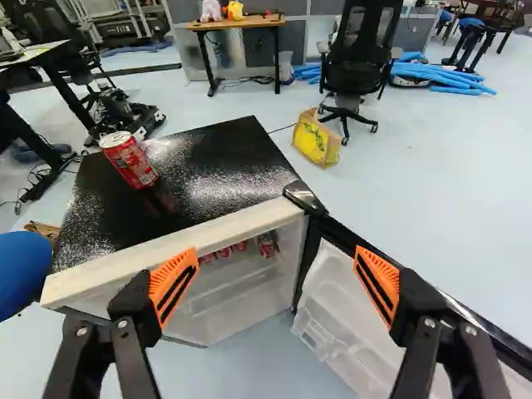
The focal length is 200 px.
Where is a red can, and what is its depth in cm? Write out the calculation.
Location: (131, 161)
Edges: (116, 169), (143, 149)
Apparent size = sqrt((143 - 116)**2 + (169 - 149)**2) = 34 px
Physical size ~ 6.0 cm
Depth = focal length * physical size / apparent size = 200 * 6.0 / 34 = 35.3 cm
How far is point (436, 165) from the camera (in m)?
1.613
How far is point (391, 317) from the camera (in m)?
0.122
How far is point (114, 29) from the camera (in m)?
3.764
